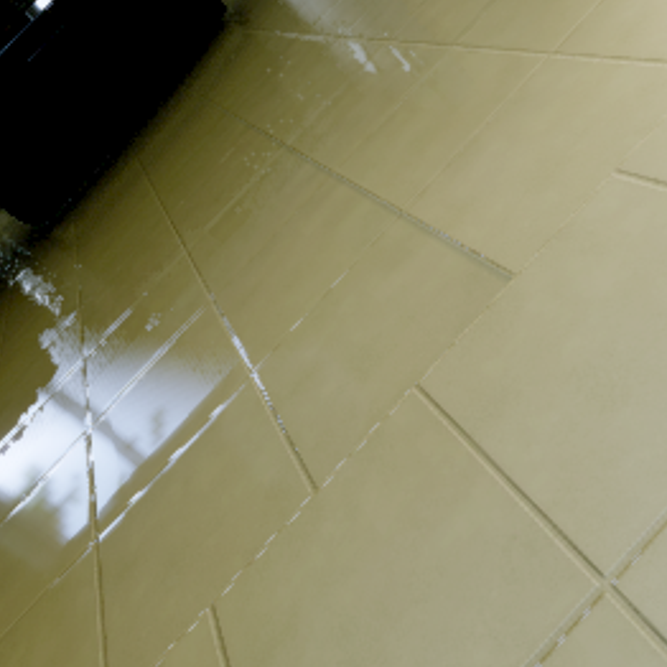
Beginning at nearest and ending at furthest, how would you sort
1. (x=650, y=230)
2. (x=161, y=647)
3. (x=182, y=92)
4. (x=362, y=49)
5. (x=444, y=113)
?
(x=650, y=230), (x=161, y=647), (x=444, y=113), (x=362, y=49), (x=182, y=92)

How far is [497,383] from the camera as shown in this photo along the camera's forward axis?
4.16ft

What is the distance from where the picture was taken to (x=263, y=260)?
222cm

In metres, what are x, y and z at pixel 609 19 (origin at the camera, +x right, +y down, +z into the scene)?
(0.60, -0.69, 1.71)

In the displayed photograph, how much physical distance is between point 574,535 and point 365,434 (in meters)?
0.47

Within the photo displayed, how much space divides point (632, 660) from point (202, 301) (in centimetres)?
167

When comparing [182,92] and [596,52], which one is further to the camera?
[182,92]

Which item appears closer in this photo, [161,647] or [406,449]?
[406,449]

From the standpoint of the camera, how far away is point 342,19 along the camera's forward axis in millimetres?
3290

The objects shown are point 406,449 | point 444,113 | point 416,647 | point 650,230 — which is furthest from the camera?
point 444,113

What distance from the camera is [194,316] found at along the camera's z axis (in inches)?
91.0

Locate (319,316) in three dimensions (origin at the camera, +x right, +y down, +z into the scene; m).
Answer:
(-0.03, -0.05, 1.80)

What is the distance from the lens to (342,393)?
1549 millimetres

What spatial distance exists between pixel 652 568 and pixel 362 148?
1.54 metres

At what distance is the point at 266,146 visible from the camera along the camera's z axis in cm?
288

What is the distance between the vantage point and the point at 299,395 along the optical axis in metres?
1.65

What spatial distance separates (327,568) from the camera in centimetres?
129

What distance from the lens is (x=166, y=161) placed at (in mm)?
3858

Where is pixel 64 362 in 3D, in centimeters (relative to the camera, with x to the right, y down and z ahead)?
(-95, 9, 290)

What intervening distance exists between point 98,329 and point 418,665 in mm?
2082

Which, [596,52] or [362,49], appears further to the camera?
[362,49]

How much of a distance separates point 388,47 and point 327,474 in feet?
5.62

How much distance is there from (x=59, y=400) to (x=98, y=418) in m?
0.40
